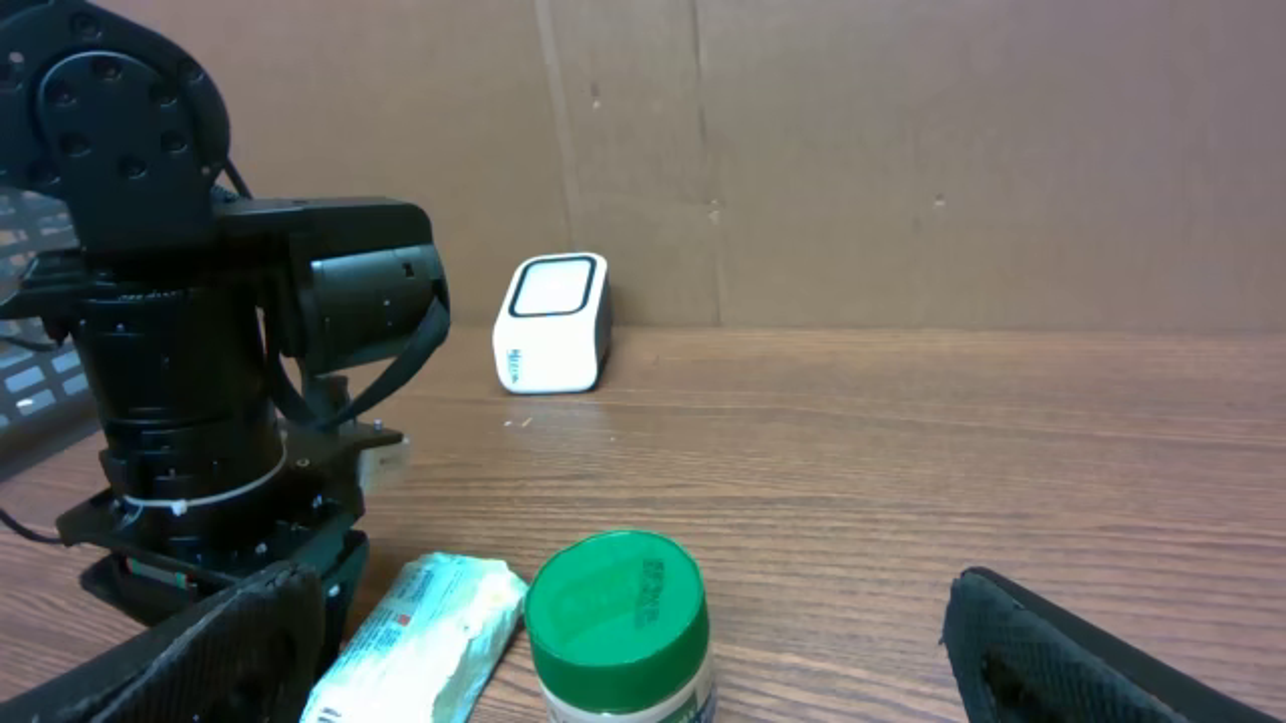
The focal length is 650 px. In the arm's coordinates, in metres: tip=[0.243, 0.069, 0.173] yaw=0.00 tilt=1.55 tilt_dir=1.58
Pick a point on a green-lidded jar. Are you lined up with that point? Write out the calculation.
Green-lidded jar: pixel (617, 619)
Going straight down, the gripper lands: below the picture
Error right in the picture ≈ -0.021 m
Error up in the picture ≈ 0.092 m
Picture right, in the arm's axes = (cos(yaw), sin(yaw)) = (cos(0.00), sin(0.00)) = (1.000, 0.000)
Picture up, in the arm's axes = (-sin(yaw), cos(yaw)) = (0.000, 1.000)
Move = error right * picture right + error up * picture up = -0.021 * (1.000, 0.000) + 0.092 * (0.000, 1.000) = (-0.021, 0.092) m
Target = tip + move = (0.243, 0.069) + (-0.021, 0.092) = (0.222, 0.161) m
Distance to move = sqrt((-0.021)^2 + 0.092^2) = 0.094 m
Lined up (within 0.02 m)? 0.094 >= 0.02, so no
